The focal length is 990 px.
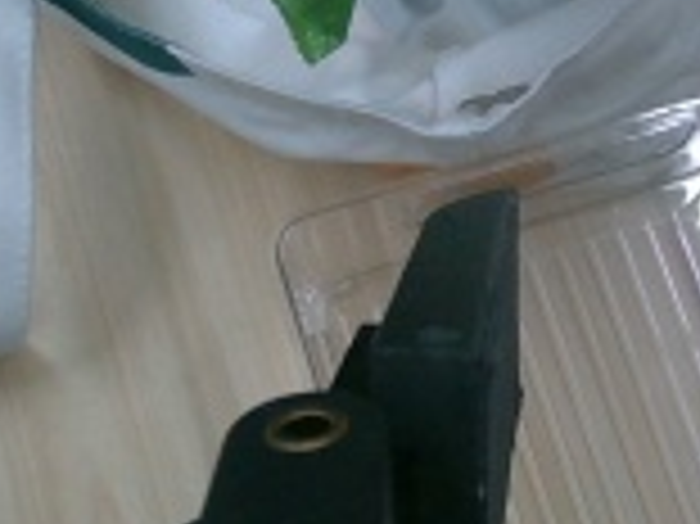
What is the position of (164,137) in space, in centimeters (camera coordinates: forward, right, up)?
(33.0, -5.6, 4.0)

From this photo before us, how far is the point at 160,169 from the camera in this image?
1.073ft

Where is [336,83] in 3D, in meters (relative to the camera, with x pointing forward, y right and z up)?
(0.273, -0.003, 0.049)

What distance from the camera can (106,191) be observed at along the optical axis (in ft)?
1.072

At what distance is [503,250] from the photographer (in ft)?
0.302

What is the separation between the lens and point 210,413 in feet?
1.015

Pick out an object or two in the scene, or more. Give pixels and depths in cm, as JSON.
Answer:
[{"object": "tray", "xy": [693, 481], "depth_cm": 29.5}]

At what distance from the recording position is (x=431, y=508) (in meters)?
0.077

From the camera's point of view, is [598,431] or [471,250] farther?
[598,431]

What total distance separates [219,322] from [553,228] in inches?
4.22

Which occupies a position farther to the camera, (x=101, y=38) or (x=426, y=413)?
(x=101, y=38)

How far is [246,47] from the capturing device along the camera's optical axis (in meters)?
0.312

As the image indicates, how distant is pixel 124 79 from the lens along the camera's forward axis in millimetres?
335

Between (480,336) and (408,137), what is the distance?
16.0 centimetres

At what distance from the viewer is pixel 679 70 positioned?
24.2 cm

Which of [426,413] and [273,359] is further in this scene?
[273,359]

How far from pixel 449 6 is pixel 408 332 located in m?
0.251

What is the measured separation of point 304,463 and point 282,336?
24.4 cm
